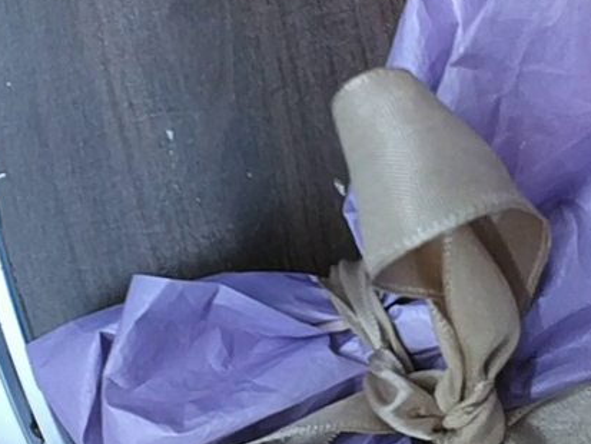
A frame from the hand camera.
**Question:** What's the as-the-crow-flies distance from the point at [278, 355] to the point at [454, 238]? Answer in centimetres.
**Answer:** 5.0

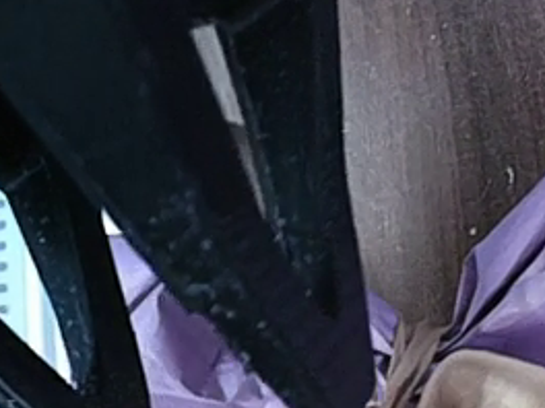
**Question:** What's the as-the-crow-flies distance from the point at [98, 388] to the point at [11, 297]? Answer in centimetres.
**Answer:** 23.4

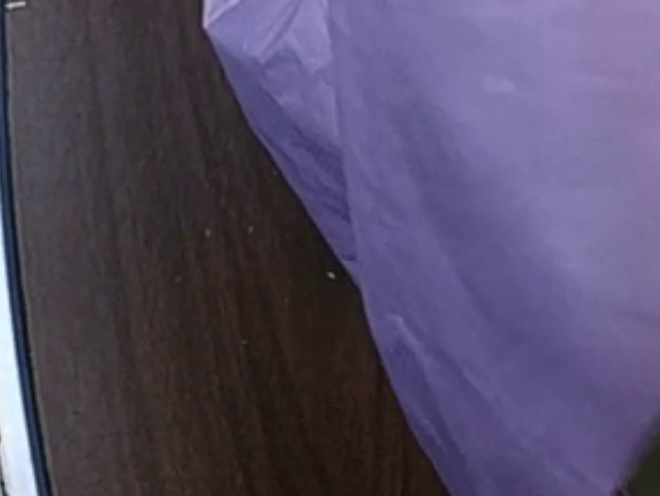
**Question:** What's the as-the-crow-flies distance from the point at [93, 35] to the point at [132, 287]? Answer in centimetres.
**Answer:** 8.1

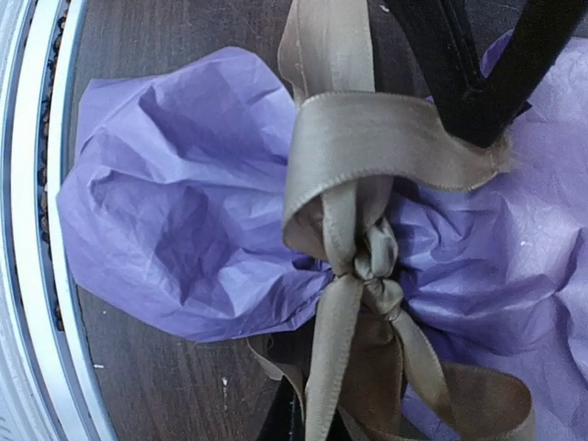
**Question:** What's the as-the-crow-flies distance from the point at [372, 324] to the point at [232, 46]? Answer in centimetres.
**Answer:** 12.1

